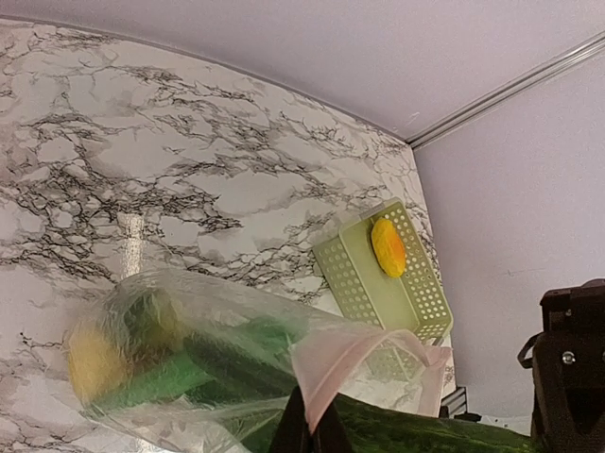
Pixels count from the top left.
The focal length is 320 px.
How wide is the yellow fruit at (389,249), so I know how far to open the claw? 0.060 metres.
